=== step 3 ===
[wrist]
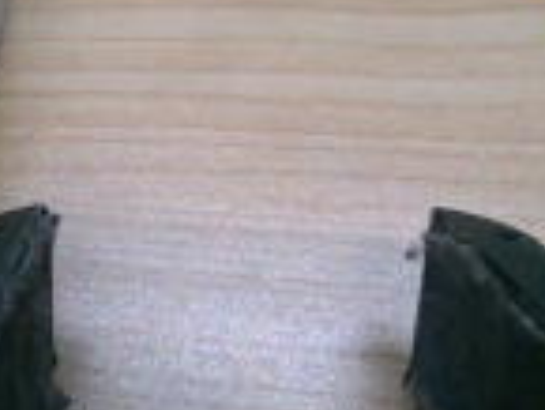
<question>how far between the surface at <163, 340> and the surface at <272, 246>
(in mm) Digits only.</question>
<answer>21</answer>
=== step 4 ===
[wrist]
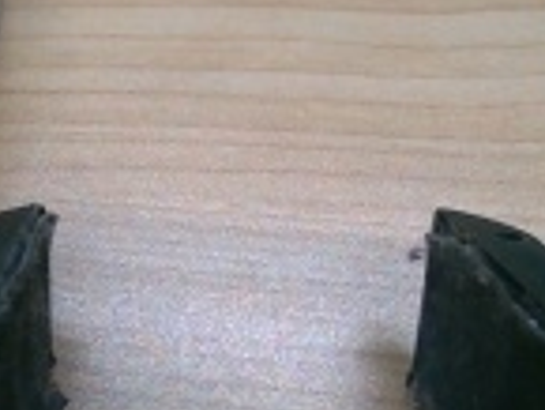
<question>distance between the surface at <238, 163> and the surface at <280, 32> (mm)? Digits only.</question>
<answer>28</answer>
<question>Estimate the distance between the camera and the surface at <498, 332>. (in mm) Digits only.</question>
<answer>80</answer>
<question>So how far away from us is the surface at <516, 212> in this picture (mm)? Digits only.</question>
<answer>127</answer>
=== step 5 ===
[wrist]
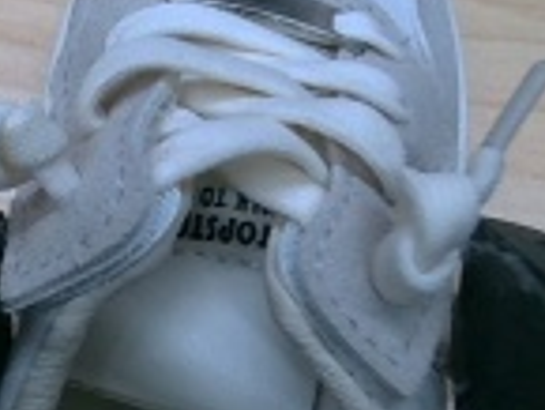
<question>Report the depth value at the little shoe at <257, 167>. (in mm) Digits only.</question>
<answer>86</answer>
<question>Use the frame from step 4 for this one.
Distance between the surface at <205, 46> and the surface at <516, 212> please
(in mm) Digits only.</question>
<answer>56</answer>
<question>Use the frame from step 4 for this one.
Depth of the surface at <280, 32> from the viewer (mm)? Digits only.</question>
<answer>141</answer>
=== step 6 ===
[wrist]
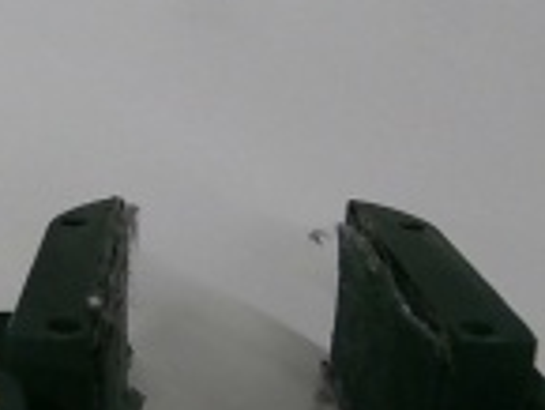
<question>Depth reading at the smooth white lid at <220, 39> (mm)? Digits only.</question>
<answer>163</answer>
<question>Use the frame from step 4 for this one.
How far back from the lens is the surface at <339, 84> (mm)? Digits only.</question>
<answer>136</answer>
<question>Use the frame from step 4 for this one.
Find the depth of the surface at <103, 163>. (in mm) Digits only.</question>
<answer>123</answer>
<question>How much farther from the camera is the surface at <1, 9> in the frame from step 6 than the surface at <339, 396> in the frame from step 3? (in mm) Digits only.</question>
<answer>50</answer>
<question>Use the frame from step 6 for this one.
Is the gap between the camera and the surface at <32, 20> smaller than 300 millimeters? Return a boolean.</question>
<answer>true</answer>
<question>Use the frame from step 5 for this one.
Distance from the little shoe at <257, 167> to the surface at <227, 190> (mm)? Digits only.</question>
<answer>4</answer>
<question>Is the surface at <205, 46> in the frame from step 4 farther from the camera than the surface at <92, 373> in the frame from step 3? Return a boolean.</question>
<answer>true</answer>
